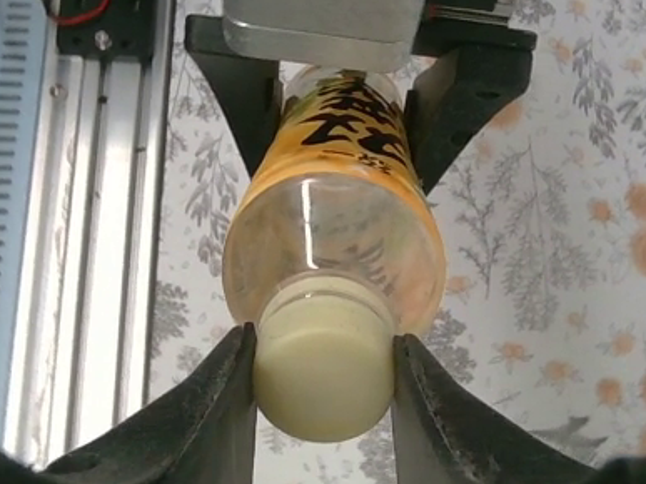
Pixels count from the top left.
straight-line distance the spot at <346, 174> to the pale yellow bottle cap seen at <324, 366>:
2 inches
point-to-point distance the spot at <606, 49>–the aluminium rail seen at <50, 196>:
18 inches
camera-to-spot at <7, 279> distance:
18 inches
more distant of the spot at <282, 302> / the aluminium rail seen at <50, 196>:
the aluminium rail seen at <50, 196>
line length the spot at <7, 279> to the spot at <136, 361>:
4 inches
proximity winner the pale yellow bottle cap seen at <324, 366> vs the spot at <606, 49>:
the pale yellow bottle cap seen at <324, 366>
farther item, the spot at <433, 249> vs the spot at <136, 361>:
the spot at <136, 361>
